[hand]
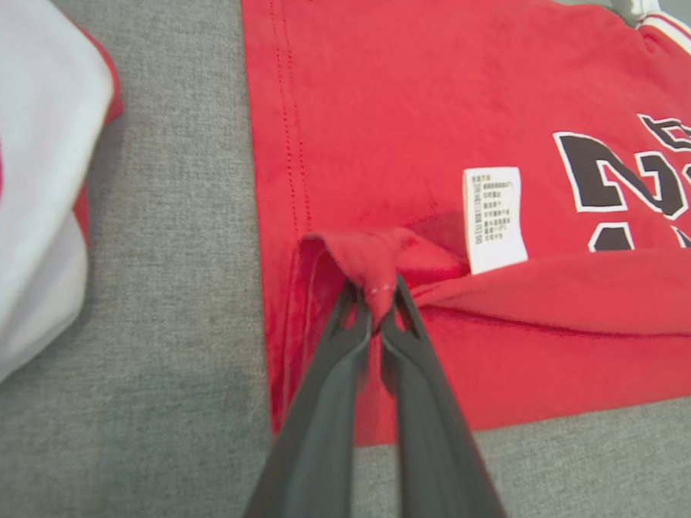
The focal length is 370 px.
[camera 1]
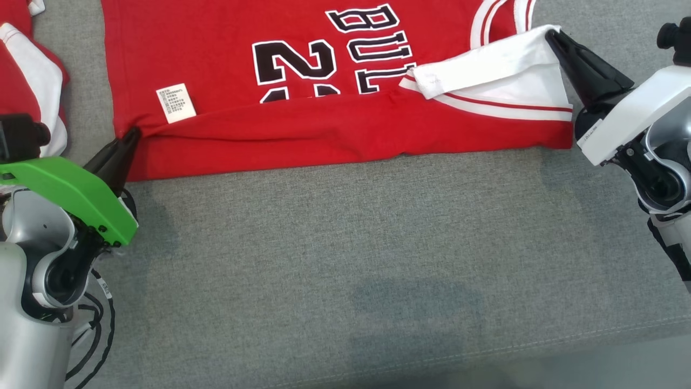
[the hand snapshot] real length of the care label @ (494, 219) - 0.033 m
